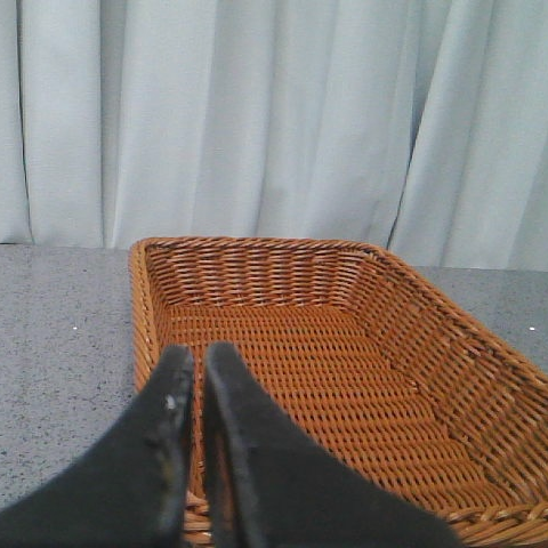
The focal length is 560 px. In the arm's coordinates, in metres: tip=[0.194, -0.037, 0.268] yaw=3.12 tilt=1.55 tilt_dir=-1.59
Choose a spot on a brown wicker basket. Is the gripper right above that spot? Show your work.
Brown wicker basket: pixel (311, 377)
Going straight down, the gripper lands: below the picture
Offset right in the picture ≈ 0.107 m
Offset up in the picture ≈ 0.252 m
Picture right, in the arm's axes = (cos(yaw), sin(yaw)) = (cos(3.12), sin(3.12)) = (-1.000, 0.022)
Picture up, in the arm's axes = (-sin(yaw), cos(yaw)) = (-0.022, -1.000)
Move = offset right × picture right + offset up × picture up = 0.107 × (-1.000, 0.022) + 0.252 × (-0.022, -1.000) = (-0.113, -0.250) m
New position = tip + move = (0.194, -0.037) + (-0.113, -0.250) = (0.081, -0.287) m
Length of the move = √((-0.113)² + (-0.250)²) = 0.274 m
Lined up (within 0.02 m)? 0.274 ≥ 0.02, so no
